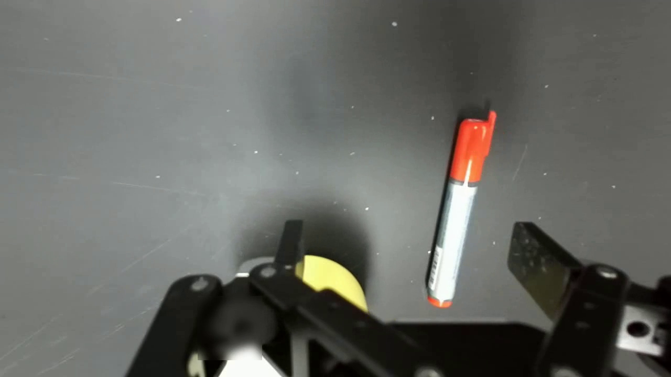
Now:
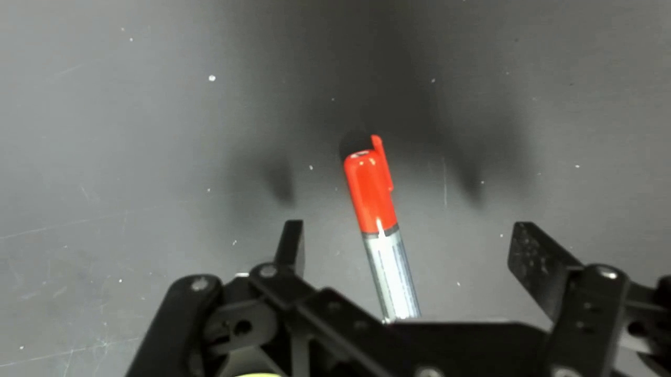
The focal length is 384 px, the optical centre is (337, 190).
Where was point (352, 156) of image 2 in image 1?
[469, 120]
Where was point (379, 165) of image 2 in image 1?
[487, 133]
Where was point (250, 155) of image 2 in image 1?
[394, 92]
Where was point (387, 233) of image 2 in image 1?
[469, 185]
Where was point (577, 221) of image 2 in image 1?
[596, 228]
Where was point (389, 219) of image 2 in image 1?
[475, 175]
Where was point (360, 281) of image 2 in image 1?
[427, 216]
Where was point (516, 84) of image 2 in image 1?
[601, 112]
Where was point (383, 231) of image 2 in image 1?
[468, 182]
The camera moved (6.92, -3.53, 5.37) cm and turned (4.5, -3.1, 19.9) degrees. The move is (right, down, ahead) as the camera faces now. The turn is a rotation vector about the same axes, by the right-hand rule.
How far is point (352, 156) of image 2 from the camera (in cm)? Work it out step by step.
Match in image 1: (469, 120)
Lens distortion: small
Without the rotation = (469, 120) rotated by (-4.5, 3.1, -19.9) degrees = (463, 105)
Parallax in x = 463 - 352 = 111 px
Pixels from centre = 463 - 337 = 126 px
Depth = (focal length * move right - pixels from centre * move ahead) / parallax = (384 * 6.92 - 126 * 5.37) / 111 = (2657.28 - 676.62) / 111 = 1980.66 / 111 = 17.8 cm
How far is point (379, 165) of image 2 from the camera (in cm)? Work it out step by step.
Match in image 1: (487, 133)
Lens distortion: small
Without the rotation = (487, 133) rotated by (-4.5, 3.1, -19.9) degrees = (485, 111)
Parallax in x = 485 - 379 = 106 px
Pixels from centre = 485 - 337 = 148 px
Depth = (focal length * move right - pixels from centre * move ahead) / parallax = (384 * 6.92 - 148 * 5.37) / 106 = (2657.28 - 794.76) / 106 = 1862.52 / 106 = 17.6 cm
